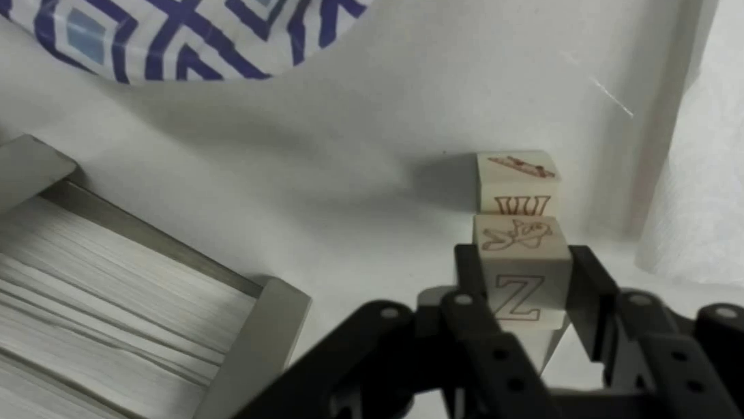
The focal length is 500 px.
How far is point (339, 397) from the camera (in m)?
0.093
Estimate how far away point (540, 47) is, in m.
0.187
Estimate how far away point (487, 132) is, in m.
0.204
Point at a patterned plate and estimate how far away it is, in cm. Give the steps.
Pixel: (179, 42)
Edges: (28, 32), (346, 32)
Span in the image = 346 - 28 = 318 px
Actual span ≈ 9.5 cm
Distance from the camera = focal length · actual span / span in the image = 500 · 9.5 / 318 = 14.9 cm
